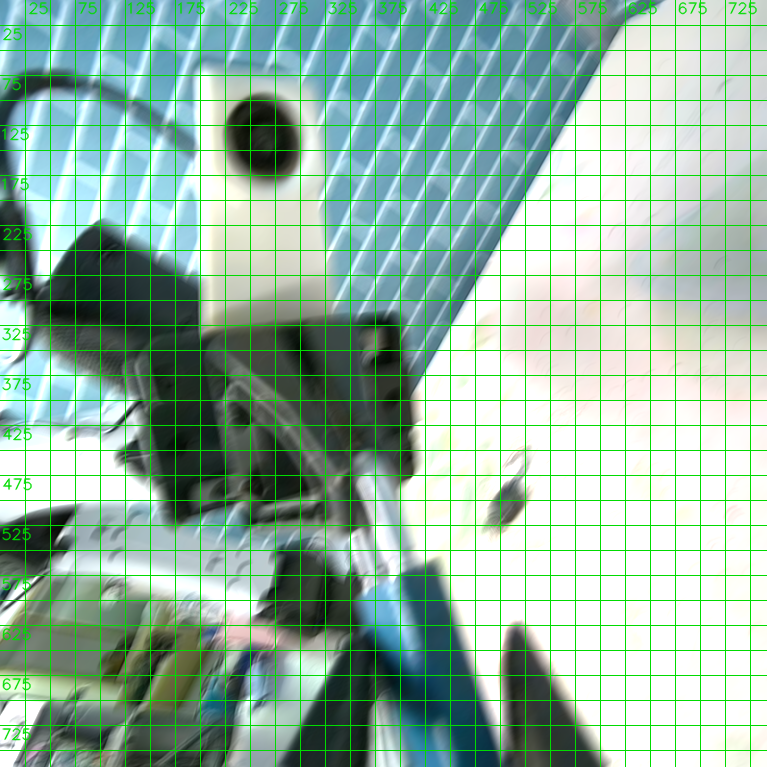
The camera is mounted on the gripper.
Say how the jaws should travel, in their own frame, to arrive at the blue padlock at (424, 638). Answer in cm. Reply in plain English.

Go 0.0 cm to the left, 1.9 cm up and 1.1 cm back.

